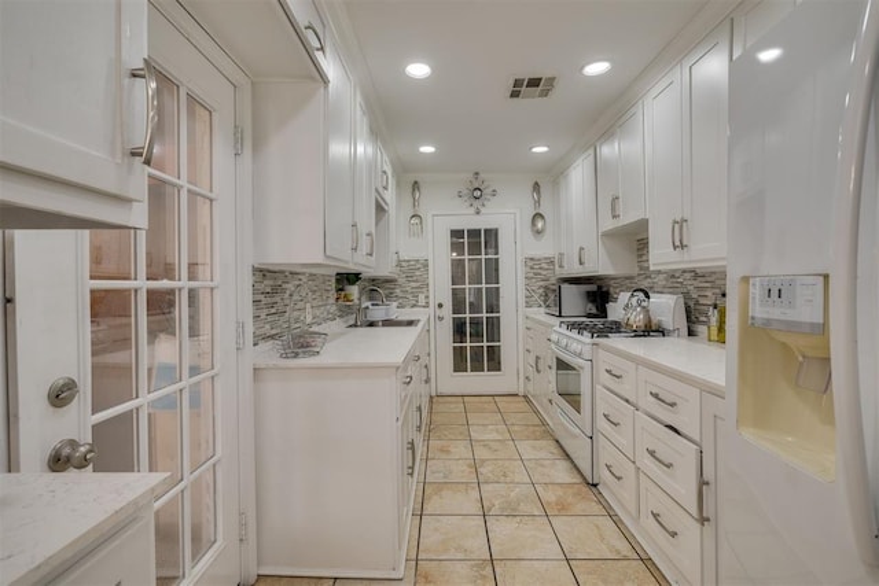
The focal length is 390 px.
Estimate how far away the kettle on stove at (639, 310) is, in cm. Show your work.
Edge pixels: (637, 288), (637, 331)
Actual size ~ 28.8 cm
Size in the image = 331 - 288 = 43 px
Distance from the camera = focal length * actual size / size in the image = 390 * 28.8 / 43 = 261.2 cm
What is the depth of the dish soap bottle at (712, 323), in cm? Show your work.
Edge pixels: (713, 305), (711, 341)
Actual size ~ 19.3 cm
Size in the image = sqrt((713 - 711)**2 + (341 - 305)**2) = 36 px
Distance from the camera = focal length * actual size / size in the image = 390 * 19.3 / 36 = 209.1 cm
